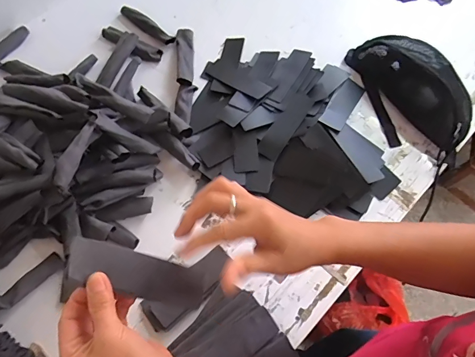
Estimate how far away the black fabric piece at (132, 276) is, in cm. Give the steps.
Endpoints: (64, 271), (203, 278)
True span: about 14.1 cm
Apparent span = sqrt((203 - 64)^2 + (278 - 271)^2) = 139 px
Focal length: about 380 px
Distance from the camera = focal length * true span / apparent span = 380 * 14.1 / 139 = 38.5 cm
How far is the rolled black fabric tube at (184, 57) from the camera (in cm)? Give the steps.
Endpoints: (184, 28), (186, 85)
True span: about 12.2 cm
Apparent span = sqrt((186 - 184)^2 + (85 - 28)^2) = 57 px
Distance from the camera = focal length * true span / apparent span = 380 * 12.2 / 57 = 81.3 cm
